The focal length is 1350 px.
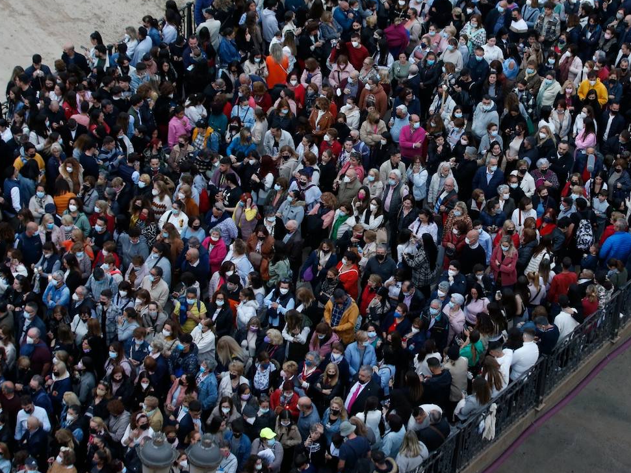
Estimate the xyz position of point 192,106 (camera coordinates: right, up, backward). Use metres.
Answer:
(-2.09, 2.20, -22.93)

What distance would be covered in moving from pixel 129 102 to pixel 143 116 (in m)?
0.42

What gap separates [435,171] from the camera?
21760mm

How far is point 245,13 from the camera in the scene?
82.9 ft

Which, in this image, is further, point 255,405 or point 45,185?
point 45,185

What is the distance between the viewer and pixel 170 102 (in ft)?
76.9

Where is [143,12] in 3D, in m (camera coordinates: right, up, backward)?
(-4.01, 5.23, -31.58)

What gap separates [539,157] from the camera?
21.4 metres

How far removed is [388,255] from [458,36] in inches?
264

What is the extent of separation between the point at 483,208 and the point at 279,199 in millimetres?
3191

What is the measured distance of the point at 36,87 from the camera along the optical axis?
23.7m

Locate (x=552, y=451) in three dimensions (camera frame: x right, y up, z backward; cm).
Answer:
(401, -364, -2287)

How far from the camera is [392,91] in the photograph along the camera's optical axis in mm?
24217

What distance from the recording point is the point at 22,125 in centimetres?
2267

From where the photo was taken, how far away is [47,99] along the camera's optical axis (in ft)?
74.4

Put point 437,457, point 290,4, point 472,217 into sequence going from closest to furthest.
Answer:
point 437,457
point 472,217
point 290,4

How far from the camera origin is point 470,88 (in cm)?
2331

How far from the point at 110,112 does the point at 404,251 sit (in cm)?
577

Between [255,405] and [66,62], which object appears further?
[66,62]

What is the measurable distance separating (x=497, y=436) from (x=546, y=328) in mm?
1600

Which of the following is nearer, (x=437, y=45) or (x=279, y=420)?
(x=279, y=420)

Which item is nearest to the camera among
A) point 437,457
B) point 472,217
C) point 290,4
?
point 437,457

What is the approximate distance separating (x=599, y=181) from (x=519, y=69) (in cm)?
412
